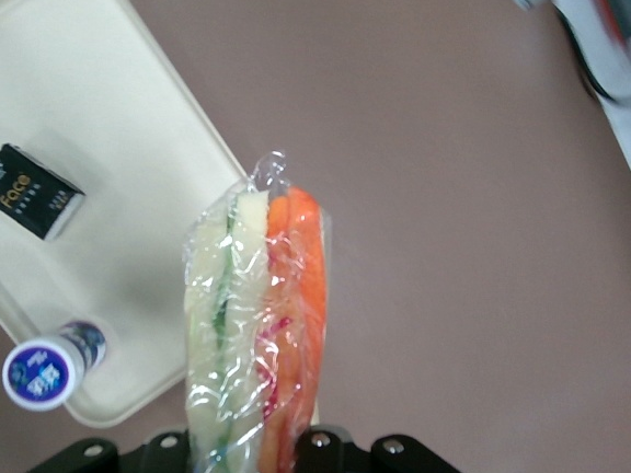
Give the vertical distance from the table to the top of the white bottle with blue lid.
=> 3.7 in
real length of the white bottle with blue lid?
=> 3.6 in
